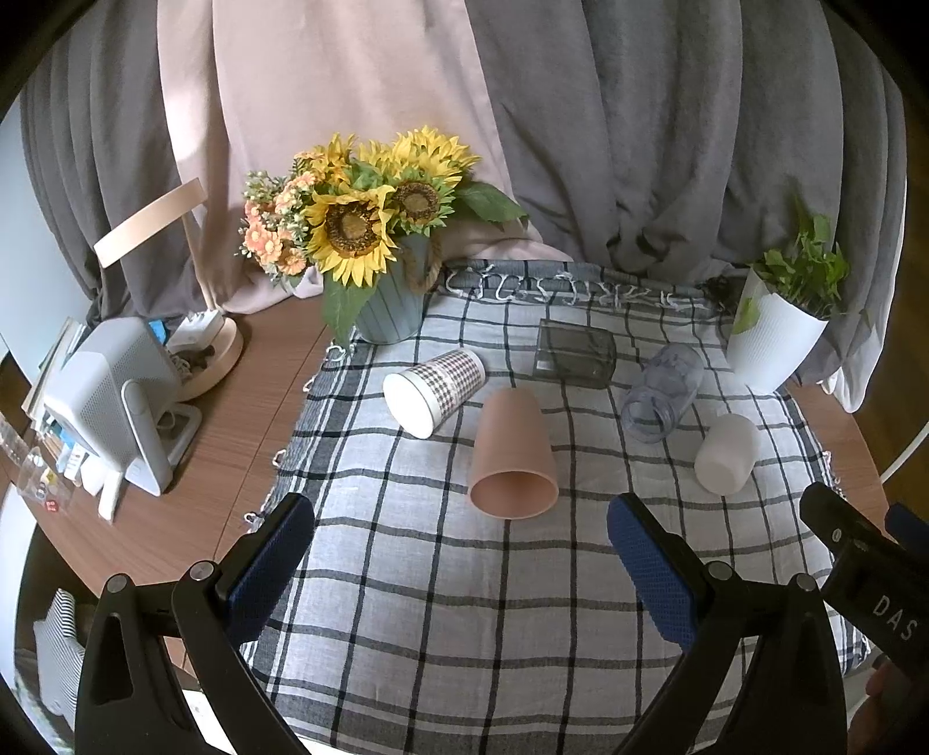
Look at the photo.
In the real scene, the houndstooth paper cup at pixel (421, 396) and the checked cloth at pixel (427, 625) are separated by 0.200 m, point to point.
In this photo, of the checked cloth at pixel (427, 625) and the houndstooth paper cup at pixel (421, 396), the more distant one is the houndstooth paper cup.
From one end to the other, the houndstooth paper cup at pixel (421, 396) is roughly 0.108 m.
